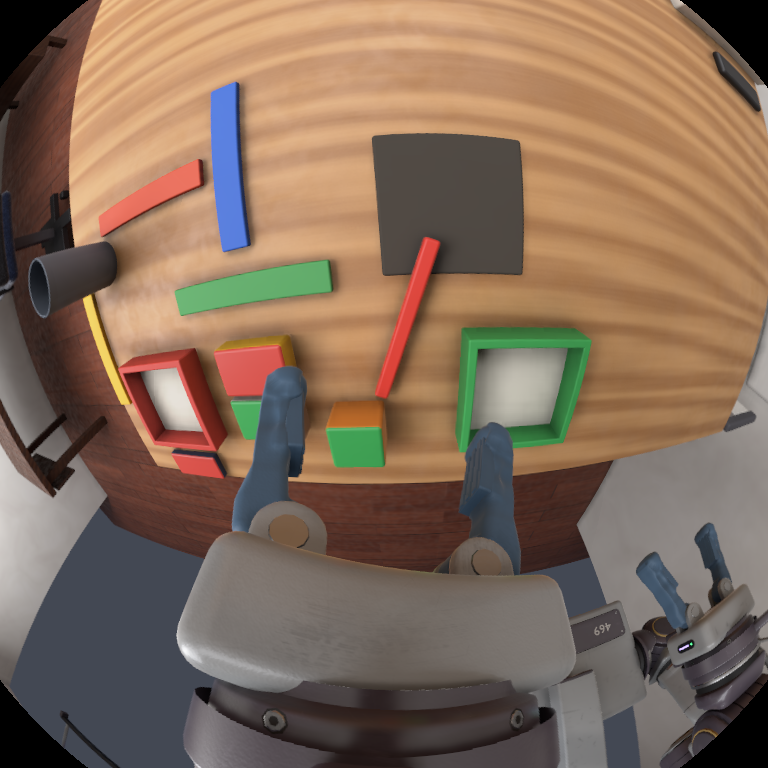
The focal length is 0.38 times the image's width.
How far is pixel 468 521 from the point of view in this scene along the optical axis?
1.62 metres

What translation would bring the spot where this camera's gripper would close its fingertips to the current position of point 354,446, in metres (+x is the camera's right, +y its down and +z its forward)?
(-0.032, 0.048, 0.158)

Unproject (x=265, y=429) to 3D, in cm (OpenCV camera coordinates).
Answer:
(-3.7, 1.4, 8.5)

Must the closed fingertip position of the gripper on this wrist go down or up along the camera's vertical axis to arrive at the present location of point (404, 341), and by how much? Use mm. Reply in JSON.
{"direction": "up", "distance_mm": 52}

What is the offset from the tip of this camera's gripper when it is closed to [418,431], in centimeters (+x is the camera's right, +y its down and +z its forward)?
(3.6, 4.1, 20.9)

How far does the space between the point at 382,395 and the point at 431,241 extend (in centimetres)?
15.4

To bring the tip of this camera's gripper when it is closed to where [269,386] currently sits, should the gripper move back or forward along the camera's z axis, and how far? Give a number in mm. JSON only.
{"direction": "back", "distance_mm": 23}

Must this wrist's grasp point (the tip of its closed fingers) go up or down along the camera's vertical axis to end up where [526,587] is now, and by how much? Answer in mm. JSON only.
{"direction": "down", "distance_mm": 27}

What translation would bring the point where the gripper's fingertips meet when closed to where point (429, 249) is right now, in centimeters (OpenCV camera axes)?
(3.3, -12.2, 9.5)

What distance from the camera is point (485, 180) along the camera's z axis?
19.6 centimetres

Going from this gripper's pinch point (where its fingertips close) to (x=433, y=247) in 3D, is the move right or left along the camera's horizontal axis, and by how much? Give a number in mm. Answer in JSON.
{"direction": "right", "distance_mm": 36}

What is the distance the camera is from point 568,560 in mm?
2028

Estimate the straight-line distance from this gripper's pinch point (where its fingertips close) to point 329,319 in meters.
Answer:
0.17

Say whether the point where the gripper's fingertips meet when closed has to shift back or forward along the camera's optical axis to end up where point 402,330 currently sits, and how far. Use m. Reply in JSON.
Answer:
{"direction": "forward", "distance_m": 0.133}

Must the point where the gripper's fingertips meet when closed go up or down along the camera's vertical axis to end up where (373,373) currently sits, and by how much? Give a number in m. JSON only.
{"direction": "up", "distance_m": 0.024}

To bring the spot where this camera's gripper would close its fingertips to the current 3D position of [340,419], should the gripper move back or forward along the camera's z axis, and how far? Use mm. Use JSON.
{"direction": "forward", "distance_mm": 160}

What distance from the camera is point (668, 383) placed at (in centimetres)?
28.0

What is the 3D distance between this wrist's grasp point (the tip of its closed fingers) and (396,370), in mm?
158
